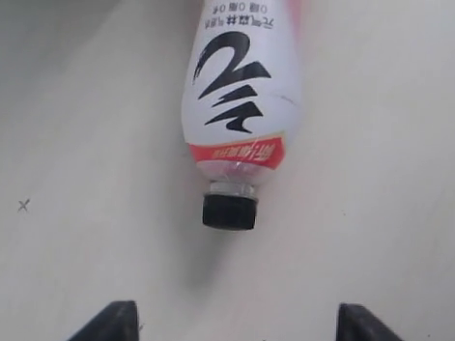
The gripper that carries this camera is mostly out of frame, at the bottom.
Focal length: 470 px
- Quick check: fingertips to the cap seen at x=229, y=210, along the approach axis, how far in centimetres?
= 13.9
- What is the Euclidean distance from the gripper fingertips to the bottle seen at x=241, y=91 in centimetres?
= 15.1
